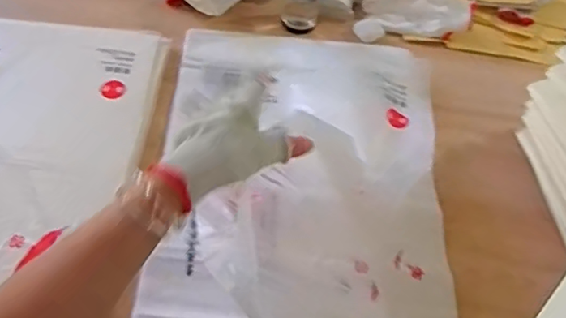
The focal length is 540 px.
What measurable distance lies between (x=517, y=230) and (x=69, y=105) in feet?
2.175

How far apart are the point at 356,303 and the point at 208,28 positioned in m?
0.556

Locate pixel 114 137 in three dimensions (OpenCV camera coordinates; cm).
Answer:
(-25.3, -3.2, 78.3)

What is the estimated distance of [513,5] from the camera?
106.6 cm

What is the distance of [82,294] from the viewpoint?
405 millimetres

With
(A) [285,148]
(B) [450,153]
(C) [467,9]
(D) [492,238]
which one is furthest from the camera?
(C) [467,9]

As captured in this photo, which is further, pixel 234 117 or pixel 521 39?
pixel 521 39

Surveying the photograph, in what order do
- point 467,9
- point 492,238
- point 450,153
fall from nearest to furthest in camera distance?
point 492,238 < point 450,153 < point 467,9

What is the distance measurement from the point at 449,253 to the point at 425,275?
0.194ft

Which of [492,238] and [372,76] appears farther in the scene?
[372,76]

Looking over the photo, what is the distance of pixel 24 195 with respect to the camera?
2.350 ft

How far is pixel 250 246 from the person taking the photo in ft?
1.825

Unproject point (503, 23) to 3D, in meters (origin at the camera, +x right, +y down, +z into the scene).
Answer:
(0.413, -0.260, 1.053)

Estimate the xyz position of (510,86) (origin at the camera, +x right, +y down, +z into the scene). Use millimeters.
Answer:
(382, -127, 955)

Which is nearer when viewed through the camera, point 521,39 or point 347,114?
point 347,114

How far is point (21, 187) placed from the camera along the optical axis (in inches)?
28.37

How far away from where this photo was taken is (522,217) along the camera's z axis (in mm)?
772

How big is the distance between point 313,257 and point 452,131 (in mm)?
338

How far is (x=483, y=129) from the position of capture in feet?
2.930

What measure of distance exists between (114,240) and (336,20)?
71.7 cm

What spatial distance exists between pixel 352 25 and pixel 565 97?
1.337ft

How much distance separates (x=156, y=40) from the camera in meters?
0.899

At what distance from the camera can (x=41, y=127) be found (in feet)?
2.544
